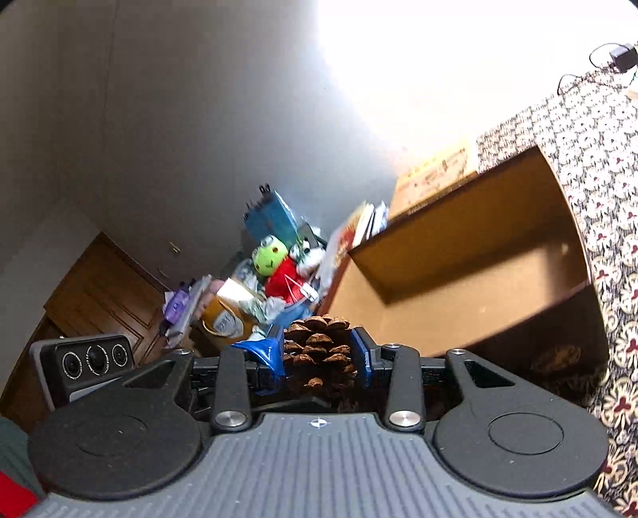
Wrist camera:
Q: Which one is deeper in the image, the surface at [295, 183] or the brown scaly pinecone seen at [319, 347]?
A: The surface at [295, 183].
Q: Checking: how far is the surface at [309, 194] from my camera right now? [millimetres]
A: About 952 millimetres.
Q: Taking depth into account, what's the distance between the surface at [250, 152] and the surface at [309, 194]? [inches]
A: About 9.6 inches.
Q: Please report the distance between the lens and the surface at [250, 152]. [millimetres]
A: About 922 millimetres.
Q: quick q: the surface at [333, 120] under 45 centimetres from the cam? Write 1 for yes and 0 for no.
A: 0
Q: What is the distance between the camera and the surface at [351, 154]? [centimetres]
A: About 79.4 centimetres.
